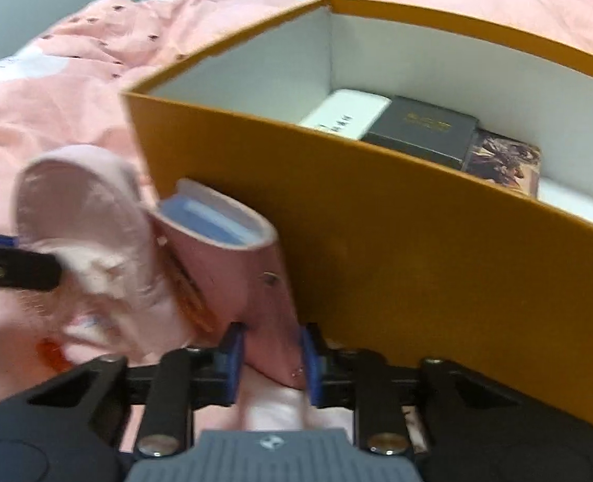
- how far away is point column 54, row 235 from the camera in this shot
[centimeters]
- About 16.6 cm
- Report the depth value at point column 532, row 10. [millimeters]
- About 331 mm
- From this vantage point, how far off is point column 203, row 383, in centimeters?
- About 8.3 cm
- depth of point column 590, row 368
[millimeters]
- About 111 mm
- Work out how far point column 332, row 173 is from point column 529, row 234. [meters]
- About 0.064 m
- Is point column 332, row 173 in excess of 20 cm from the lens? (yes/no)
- No
